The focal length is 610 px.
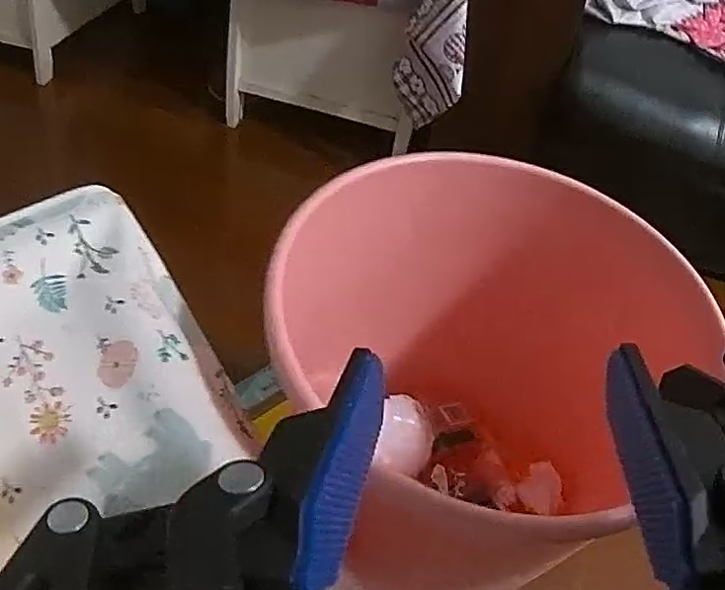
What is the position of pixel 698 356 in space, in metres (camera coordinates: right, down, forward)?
(0.164, 0.035, 0.269)

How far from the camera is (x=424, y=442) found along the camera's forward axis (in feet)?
1.277

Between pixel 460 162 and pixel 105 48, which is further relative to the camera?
pixel 105 48

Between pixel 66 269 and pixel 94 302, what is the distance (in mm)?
28

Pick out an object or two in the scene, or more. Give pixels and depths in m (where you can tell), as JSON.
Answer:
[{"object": "black armchair", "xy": [702, 93], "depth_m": 0.824}, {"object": "clear plastic bag", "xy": [406, 429]}, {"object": "pink bin", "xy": [505, 231], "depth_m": 0.359}, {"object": "floral table", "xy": [11, 330], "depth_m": 0.260}]

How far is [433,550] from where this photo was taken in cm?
24.0

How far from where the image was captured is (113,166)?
108.7 cm

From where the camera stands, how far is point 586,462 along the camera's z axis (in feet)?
1.173

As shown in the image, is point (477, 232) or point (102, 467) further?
point (477, 232)

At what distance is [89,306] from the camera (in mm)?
274

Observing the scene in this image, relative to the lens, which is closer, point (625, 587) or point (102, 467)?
point (102, 467)

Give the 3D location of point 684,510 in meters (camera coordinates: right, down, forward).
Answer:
(0.041, 0.030, 0.069)

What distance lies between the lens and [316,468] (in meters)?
0.089

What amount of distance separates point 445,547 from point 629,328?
17.6cm

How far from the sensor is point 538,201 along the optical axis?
34.0 centimetres

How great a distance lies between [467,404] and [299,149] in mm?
848

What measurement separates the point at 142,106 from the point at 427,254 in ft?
3.520

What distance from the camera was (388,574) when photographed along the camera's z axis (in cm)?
30.4
